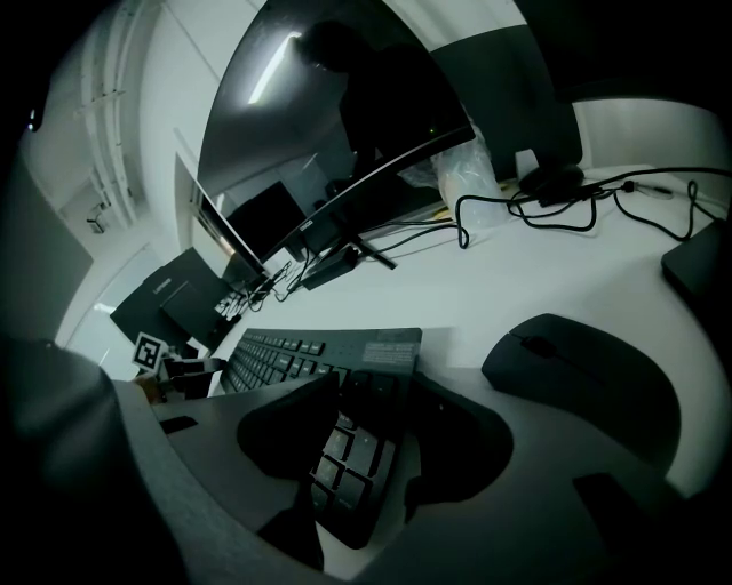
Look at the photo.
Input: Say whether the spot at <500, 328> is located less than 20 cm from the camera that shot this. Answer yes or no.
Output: Yes.
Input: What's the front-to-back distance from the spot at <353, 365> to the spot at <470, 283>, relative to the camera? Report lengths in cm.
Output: 3.6 cm.
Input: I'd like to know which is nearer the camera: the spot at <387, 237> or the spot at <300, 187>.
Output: The spot at <300, 187>.
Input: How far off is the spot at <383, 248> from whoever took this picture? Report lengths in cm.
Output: 29.9 cm.
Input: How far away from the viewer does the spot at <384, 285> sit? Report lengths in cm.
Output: 22.3 cm.
